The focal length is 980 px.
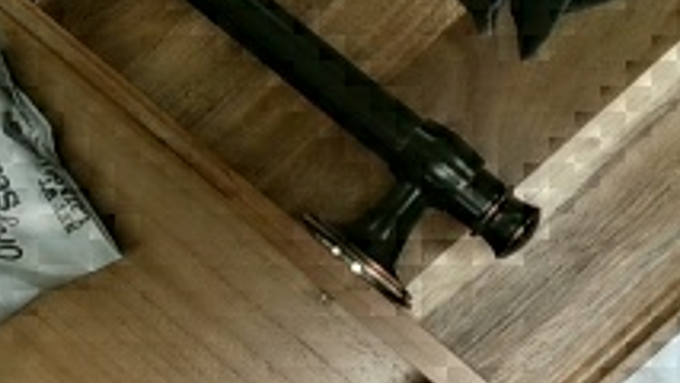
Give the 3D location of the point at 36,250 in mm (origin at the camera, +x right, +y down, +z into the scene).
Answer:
(-121, 24, 390)

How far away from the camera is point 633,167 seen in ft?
1.42

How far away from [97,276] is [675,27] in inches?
10.82

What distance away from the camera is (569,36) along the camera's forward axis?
0.44 m

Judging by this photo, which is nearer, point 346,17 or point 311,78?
point 311,78

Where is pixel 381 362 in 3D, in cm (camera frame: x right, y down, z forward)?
(1.7, 7.2, 41.4)

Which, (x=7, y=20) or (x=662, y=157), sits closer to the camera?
(x=7, y=20)

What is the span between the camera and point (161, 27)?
0.45 meters

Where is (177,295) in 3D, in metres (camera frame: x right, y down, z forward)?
(-0.070, 0.045, 0.422)

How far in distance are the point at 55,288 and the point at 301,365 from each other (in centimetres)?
11.2

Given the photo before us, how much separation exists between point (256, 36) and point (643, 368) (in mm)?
221

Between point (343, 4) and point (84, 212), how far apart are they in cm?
15.2

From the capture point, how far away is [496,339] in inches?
16.82

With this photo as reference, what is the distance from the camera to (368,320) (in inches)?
13.16

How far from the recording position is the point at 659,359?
434mm

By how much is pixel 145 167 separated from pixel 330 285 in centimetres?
13.1

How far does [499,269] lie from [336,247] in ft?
0.36

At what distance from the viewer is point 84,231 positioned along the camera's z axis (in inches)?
15.38

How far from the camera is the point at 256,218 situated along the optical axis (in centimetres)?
33.9

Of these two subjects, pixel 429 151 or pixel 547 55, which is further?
pixel 547 55

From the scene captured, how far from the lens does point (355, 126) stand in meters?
0.38
